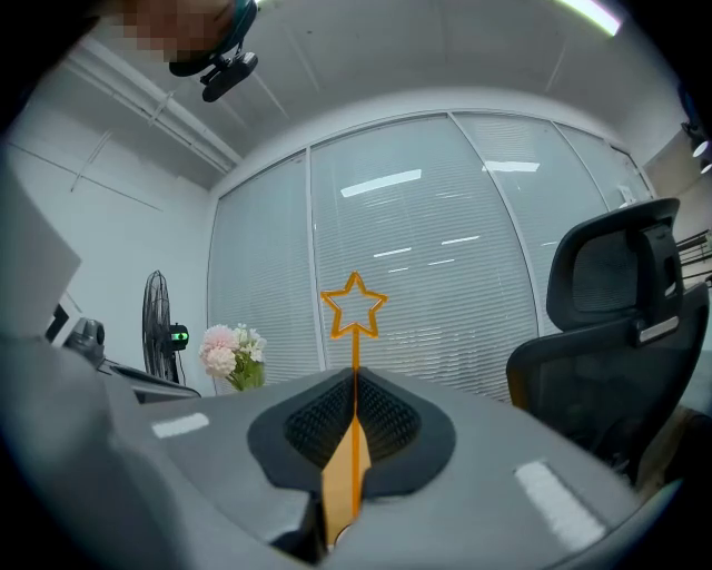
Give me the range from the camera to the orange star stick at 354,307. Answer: 820 millimetres
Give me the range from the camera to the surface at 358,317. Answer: 806 millimetres
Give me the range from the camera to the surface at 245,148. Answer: 1373 millimetres
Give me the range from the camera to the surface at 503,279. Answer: 643 millimetres
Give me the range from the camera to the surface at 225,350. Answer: 203 millimetres
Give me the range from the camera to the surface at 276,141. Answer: 1219 millimetres
